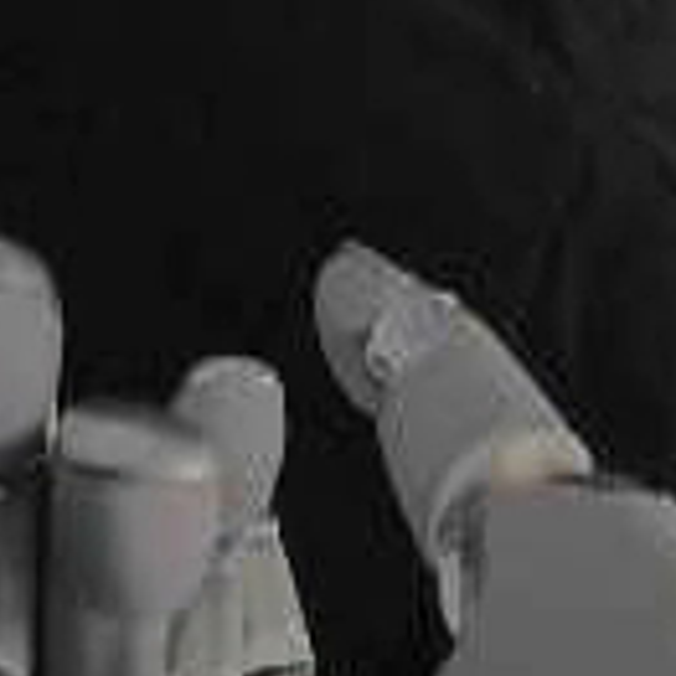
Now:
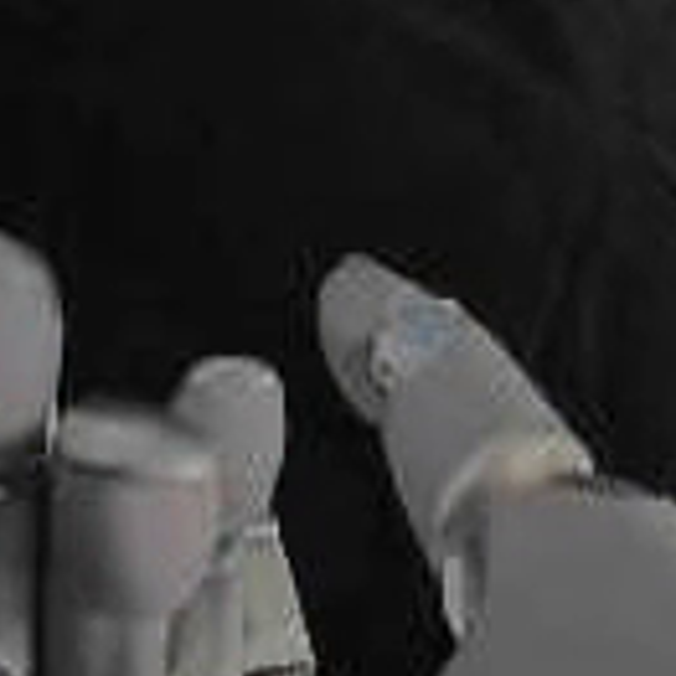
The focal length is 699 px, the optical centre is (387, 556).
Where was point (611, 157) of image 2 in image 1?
[601, 138]
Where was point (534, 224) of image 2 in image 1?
[522, 202]
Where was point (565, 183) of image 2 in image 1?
[554, 162]
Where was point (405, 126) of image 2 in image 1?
[391, 99]
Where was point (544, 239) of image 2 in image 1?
[532, 218]
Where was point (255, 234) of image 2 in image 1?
[236, 203]
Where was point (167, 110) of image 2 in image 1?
[148, 76]
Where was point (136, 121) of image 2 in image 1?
[116, 85]
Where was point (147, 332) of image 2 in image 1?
[122, 300]
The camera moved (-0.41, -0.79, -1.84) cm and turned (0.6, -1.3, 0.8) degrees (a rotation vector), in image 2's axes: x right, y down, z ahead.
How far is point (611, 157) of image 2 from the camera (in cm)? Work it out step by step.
Same point in image 1: (601, 138)
Lens distortion: too large to triangulate
Depth ≈ 86.8 cm
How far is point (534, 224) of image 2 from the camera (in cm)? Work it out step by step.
Same point in image 1: (522, 202)
Lens distortion: too large to triangulate
Depth ≈ 79.5 cm
